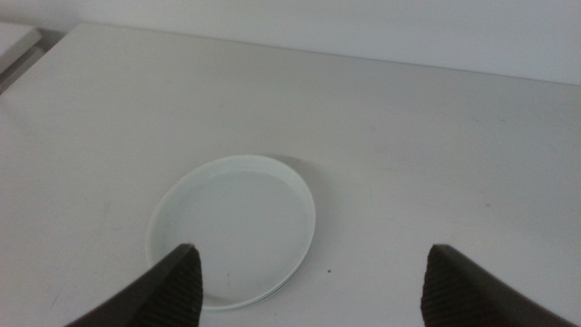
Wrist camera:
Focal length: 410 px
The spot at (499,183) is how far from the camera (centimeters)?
The depth is 47.3 centimeters.
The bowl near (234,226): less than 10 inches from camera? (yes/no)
no
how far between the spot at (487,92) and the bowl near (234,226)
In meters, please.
0.383 meters
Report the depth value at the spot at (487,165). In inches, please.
The camera is 19.4 inches from the spot at (487,165).
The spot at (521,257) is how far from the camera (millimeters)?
The spot at (521,257) sits about 417 millimeters away.
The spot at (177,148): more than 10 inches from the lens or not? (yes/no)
yes
